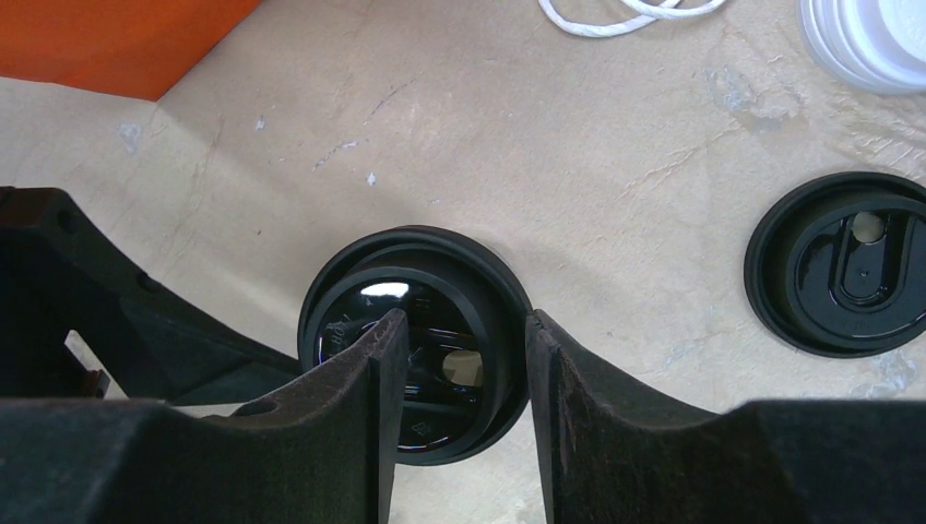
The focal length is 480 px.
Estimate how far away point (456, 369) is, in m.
0.156
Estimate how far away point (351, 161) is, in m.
0.259
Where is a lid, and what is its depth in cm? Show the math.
Pixel: (834, 275)
Opposite edges: (835, 175), (835, 356)
Size in pixels = 356 − 175 = 181 px
Real size ≈ 8.7 cm
Distance from the camera = focal length × real size ÷ size in pixels = 480 × 8.7 ÷ 181 = 23.1 cm
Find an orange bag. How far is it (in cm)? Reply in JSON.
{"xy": [107, 46], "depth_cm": 21.3}
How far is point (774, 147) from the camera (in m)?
0.223
